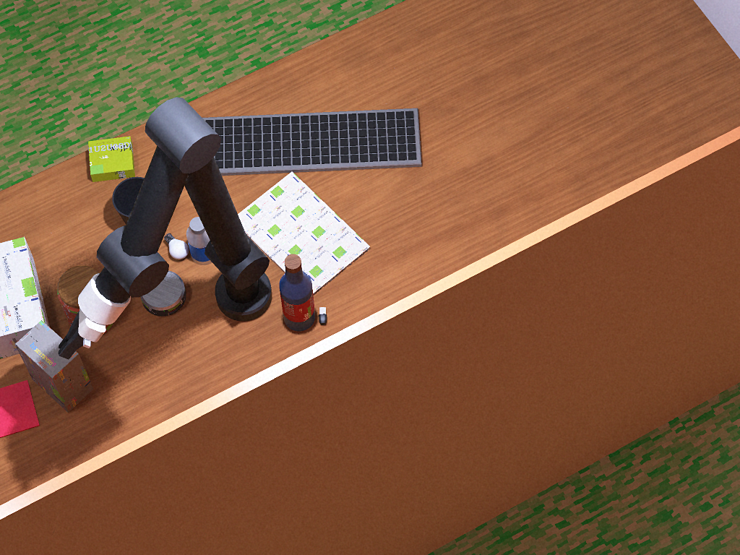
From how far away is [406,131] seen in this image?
3364mm

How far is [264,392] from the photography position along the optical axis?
104.54 inches

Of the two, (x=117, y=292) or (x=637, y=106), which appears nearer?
(x=117, y=292)

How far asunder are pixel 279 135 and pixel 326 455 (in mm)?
689

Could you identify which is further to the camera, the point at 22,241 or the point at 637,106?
the point at 637,106

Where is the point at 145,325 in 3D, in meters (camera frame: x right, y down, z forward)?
(-0.423, 0.091, 3.199)

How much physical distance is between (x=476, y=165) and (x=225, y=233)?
2.145 feet

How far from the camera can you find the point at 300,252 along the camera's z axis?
3252mm

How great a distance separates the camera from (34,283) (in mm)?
3139

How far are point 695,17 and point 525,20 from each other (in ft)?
1.148

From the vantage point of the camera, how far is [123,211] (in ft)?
10.747

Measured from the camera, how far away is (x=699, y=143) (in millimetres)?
3360

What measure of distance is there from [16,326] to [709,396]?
5.841ft

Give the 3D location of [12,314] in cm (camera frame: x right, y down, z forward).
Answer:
(-65.6, 6.8, 311.1)

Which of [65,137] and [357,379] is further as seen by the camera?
[65,137]

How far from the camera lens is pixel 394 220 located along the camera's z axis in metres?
3.292

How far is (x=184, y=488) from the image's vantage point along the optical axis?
2818mm
